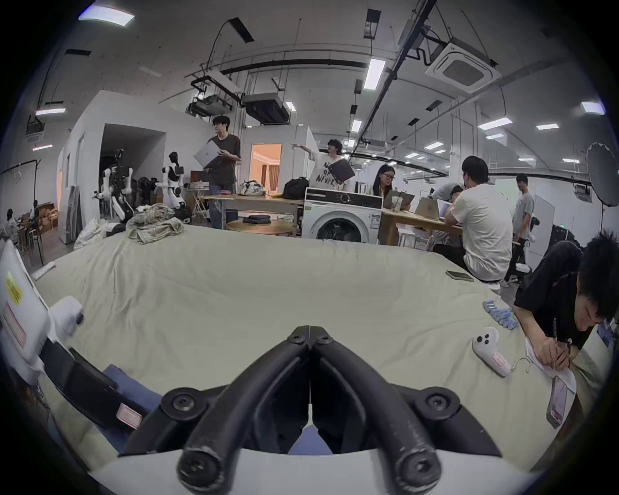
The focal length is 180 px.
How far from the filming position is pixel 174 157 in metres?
2.719

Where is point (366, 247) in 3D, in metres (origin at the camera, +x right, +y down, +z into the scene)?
(0.298, -0.001, 0.925)

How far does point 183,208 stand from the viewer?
10.194 feet

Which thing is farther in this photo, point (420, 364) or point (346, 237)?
point (346, 237)

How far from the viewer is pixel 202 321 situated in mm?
306

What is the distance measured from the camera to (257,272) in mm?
543

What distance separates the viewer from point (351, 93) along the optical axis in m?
5.362

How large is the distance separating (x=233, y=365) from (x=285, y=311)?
0.556 feet

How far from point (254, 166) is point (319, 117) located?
12.191 feet

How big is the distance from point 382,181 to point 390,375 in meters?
1.985

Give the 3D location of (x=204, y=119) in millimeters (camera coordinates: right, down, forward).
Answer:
(-3505, -4276, 4453)

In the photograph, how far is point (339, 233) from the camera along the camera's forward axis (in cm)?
141.2

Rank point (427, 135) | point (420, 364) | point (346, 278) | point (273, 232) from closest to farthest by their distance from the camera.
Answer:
point (420, 364) < point (346, 278) < point (273, 232) < point (427, 135)

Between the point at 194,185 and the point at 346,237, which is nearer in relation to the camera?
the point at 346,237

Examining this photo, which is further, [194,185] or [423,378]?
[194,185]

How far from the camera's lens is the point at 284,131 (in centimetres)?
542.8

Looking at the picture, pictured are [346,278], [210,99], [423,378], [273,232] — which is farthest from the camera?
[210,99]

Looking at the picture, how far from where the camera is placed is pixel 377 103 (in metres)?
3.922

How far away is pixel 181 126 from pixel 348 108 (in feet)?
21.178

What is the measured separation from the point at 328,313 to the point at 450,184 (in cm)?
257.8

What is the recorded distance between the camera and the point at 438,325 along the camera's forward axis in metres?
0.344

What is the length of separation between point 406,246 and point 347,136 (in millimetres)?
6893

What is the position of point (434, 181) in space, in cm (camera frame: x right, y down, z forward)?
(525.6, -280.6, 625.3)
